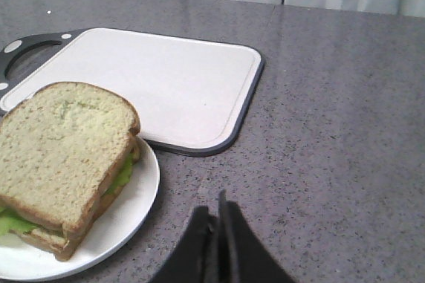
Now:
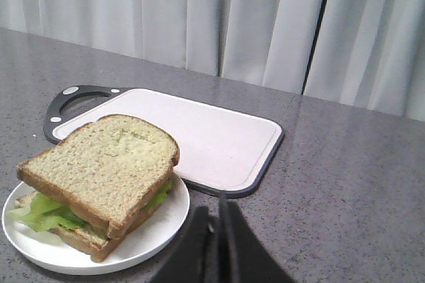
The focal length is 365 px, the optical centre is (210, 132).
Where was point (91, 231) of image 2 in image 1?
[48, 231]
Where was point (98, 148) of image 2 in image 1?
[39, 133]
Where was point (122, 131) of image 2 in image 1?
[67, 103]
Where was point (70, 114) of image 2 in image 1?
[19, 76]
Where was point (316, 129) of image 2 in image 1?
[300, 49]
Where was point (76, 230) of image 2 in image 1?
[33, 231]
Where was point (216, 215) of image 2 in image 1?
on the gripper
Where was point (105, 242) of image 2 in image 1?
[67, 241]
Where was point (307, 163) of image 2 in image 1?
[292, 96]
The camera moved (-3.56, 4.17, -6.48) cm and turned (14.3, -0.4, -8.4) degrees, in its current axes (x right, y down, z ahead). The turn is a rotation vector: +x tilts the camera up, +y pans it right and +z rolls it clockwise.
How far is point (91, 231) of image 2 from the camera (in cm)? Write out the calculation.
In image 1: (48, 231)
Lens distortion: small
Without the rotation = (48, 231) rotated by (-14.3, 0.4, 8.4) degrees = (14, 309)
Disparity in y = 309 - 231 = 78 px
Pixels from centre = 309 - 132 = 177 px
Depth = (focal length * move down - pixels from centre * move ahead) / disparity = (365 * 4.17 - 177 * (-6.48)) / 78 = (1522.05 - (-1146.96)) / 78 = 2669.01 / 78 = 34.2 cm
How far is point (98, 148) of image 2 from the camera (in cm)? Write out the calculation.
In image 1: (39, 133)
Lens distortion: small
Without the rotation = (39, 133) rotated by (-14.3, 0.4, 8.4) degrees = (33, 200)
Disparity in x = 33 - 98 = -65 px
Pixels from centre = 33 - 210 = -177 px
Depth = (focal length * move right - pixels from centre * move ahead) / disparity = (365 * (-3.56) - (-177) * (-6.48)) / (-65) = (-1299.4 - 1146.96) / (-65) = -2446.36 / (-65) = 37.6 cm
